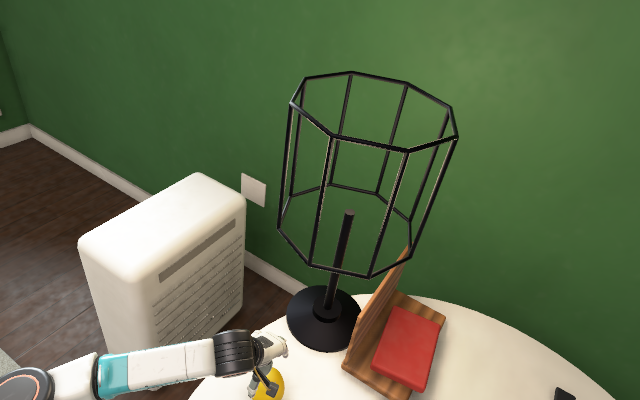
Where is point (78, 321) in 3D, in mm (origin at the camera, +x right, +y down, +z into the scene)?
(-1071, 539, 1853)

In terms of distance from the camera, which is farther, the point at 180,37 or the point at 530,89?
the point at 180,37

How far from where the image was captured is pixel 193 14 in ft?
5.376

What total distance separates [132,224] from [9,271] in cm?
109.8

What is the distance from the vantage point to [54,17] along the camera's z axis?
7.007 ft

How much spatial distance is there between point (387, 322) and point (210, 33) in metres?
1.264

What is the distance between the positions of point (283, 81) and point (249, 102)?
8.27 inches

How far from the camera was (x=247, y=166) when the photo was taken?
1.886 m

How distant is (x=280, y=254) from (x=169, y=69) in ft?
3.259

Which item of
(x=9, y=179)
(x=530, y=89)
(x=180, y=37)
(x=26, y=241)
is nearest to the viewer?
(x=530, y=89)

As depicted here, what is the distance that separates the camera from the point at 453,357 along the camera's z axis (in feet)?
3.728

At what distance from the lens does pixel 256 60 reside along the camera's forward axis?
1580 millimetres

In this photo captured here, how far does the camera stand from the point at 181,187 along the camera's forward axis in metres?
1.581

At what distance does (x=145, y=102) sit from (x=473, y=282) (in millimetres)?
1711

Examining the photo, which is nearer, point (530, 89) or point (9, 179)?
point (530, 89)

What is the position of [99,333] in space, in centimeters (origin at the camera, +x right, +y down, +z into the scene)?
(-96.2, 58.2, 182.3)

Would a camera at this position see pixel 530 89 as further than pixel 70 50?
No

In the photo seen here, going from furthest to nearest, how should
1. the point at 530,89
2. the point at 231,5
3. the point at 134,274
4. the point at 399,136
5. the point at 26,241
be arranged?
the point at 26,241
the point at 231,5
the point at 399,136
the point at 134,274
the point at 530,89

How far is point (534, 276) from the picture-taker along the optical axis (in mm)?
1387

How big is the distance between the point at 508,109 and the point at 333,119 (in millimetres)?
590

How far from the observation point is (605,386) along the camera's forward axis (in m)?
1.439

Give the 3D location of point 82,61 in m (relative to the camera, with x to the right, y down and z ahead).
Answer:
(-1.242, -0.724, 2.186)

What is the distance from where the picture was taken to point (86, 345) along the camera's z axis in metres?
1.771
